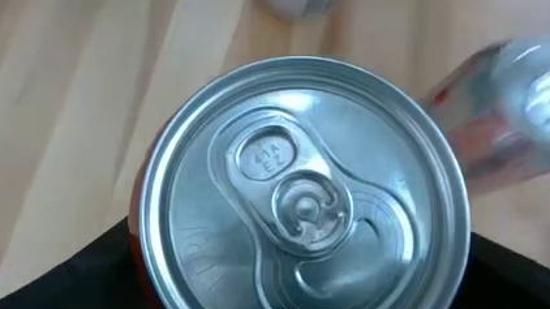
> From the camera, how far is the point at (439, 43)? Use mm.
The camera is 344 mm from the point at (439, 43).
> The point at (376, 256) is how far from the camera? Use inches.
Roughly 2.7 in.
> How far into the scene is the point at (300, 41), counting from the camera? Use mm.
The camera is 315 mm from the point at (300, 41).
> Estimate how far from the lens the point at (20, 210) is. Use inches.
Depth: 9.2 in.
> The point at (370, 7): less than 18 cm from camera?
no
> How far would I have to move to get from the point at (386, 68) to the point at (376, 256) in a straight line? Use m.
Around 0.276 m.
